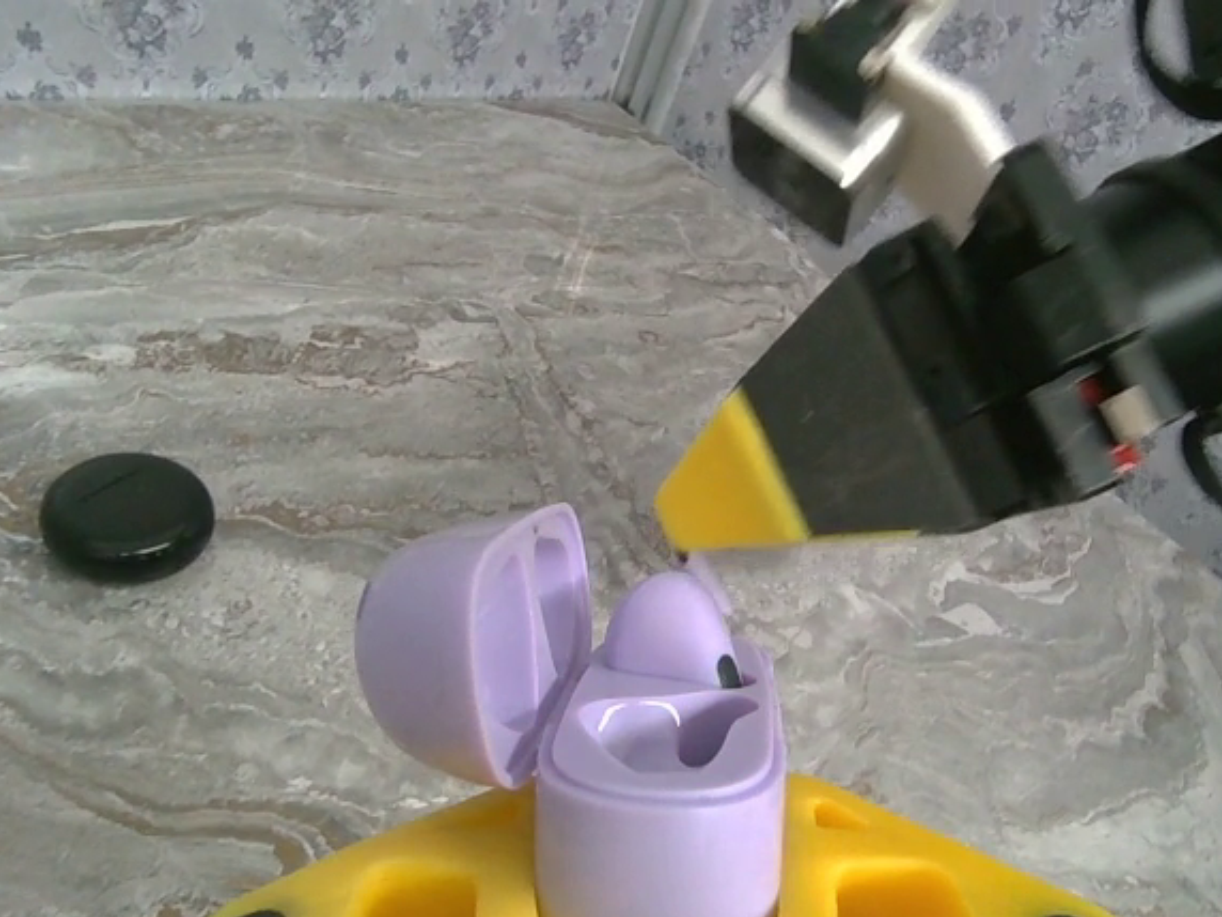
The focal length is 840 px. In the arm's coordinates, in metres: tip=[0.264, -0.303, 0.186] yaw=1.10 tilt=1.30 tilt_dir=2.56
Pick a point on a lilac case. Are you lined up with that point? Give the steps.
Lilac case: pixel (639, 860)
Spot straight below the gripper: (658, 829)
Gap right in the picture ≈ -0.012 m
Gap up in the picture ≈ -0.017 m
Picture right, in the arm's axes = (cos(yaw), sin(yaw)) = (cos(1.10), sin(1.10)) = (0.454, 0.891)
Picture up, in the arm's axes = (-sin(yaw), cos(yaw)) = (-0.891, 0.454)
Move = gap right × picture right + gap up × picture up = -0.012 × (0.454, 0.891) + (-0.017) × (-0.891, 0.454) = (0.010, -0.018) m
Target = tip + move = (0.264, -0.303) + (0.010, -0.018) = (0.274, -0.321) m
Distance to move = √(0.010² + (-0.018)²) = 0.021 m
Lined up (within 0.02 m)? 0.021 ≥ 0.02, so no
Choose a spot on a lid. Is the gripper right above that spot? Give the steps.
Lid: pixel (477, 618)
Spot straight below the gripper: (658, 829)
Gap right in the picture ≈ -0.026 m
Gap up in the picture ≈ -0.001 m
Picture right, in the arm's axes = (cos(yaw), sin(yaw)) = (cos(1.10), sin(1.10)) = (0.454, 0.891)
Picture up, in the arm's axes = (-sin(yaw), cos(yaw)) = (-0.891, 0.454)
Move = gap right × picture right + gap up × picture up = -0.026 × (0.454, 0.891) + (-0.001) × (-0.891, 0.454) = (-0.011, -0.024) m
Target = tip + move = (0.264, -0.303) + (-0.011, -0.024) = (0.253, -0.327) m
Distance to move = √((-0.011)² + (-0.024)²) = 0.026 m
Lined up (within 0.02 m)? 0.026 ≥ 0.02, so no
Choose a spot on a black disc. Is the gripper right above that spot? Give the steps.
Black disc: pixel (127, 518)
Spot straight below the gripper: (658, 829)
Gap right in the picture ≈ -0.126 m
Gap up in the picture ≈ 0.148 m
Picture right, in the arm's axes = (cos(yaw), sin(yaw)) = (cos(1.10), sin(1.10)) = (0.454, 0.891)
Picture up, in the arm's axes = (-sin(yaw), cos(yaw)) = (-0.891, 0.454)
Move = gap right × picture right + gap up × picture up = -0.126 × (0.454, 0.891) + 0.148 × (-0.891, 0.454) = (-0.189, -0.045) m
Target = tip + move = (0.264, -0.303) + (-0.189, -0.045) = (0.075, -0.348) m
Distance to move = √((-0.189)² + (-0.045)²) = 0.194 m
Lined up (within 0.02 m)? 0.194 ≥ 0.02, so no
